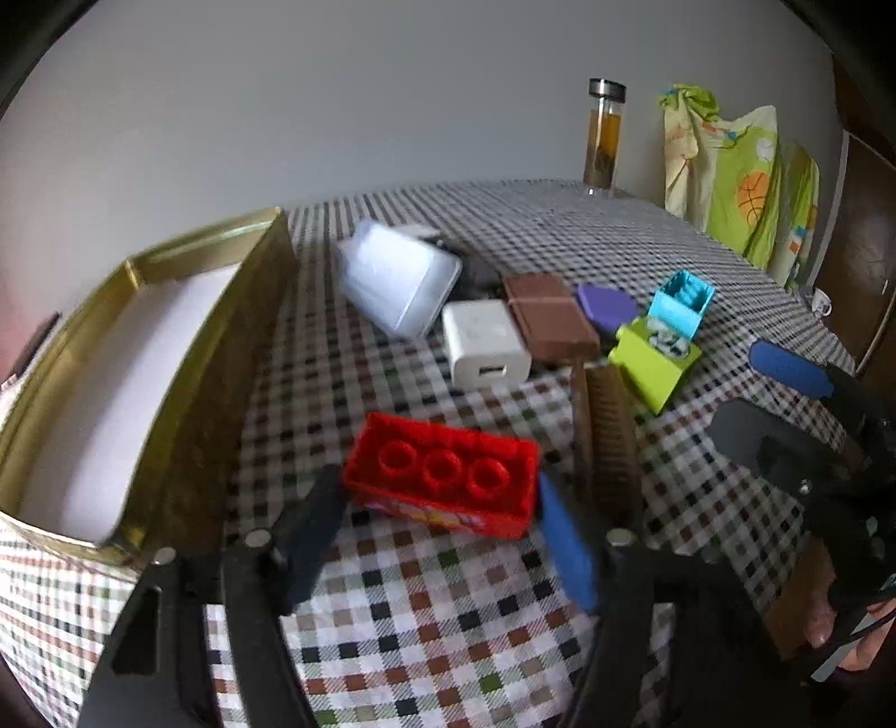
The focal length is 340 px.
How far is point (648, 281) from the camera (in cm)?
25.0
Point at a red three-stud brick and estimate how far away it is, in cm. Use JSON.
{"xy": [443, 476], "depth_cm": 11.0}
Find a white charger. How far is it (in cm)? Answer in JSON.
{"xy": [485, 342], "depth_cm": 15.5}
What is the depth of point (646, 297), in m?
0.229
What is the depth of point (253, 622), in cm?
4.5
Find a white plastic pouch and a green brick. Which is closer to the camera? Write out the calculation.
White plastic pouch: pixel (398, 280), depth ≈ 17.3 cm
Green brick: pixel (656, 359), depth ≈ 13.8 cm
Compare the depths: 13.8 < 17.3
Answer: green brick
